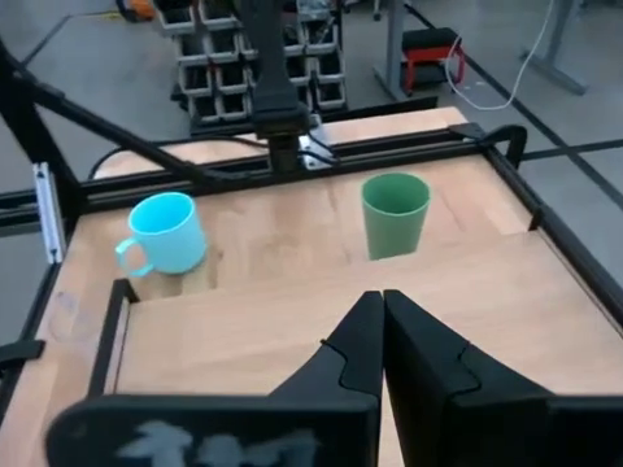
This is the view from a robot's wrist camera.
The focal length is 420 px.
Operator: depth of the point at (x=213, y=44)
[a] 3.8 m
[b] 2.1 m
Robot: b
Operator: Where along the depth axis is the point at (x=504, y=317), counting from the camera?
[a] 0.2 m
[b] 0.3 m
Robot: b
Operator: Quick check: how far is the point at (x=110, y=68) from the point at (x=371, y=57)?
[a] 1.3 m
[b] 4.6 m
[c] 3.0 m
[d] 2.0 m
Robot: d
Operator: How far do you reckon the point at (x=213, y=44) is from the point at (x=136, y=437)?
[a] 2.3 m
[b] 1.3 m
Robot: a
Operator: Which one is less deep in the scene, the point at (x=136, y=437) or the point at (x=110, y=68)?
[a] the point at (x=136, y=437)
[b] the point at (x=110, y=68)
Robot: a
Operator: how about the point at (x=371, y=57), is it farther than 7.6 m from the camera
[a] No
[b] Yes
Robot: a
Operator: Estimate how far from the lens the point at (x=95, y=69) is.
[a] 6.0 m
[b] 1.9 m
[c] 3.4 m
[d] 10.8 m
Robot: c
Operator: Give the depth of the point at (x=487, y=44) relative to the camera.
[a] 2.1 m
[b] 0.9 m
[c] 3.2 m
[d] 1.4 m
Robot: c
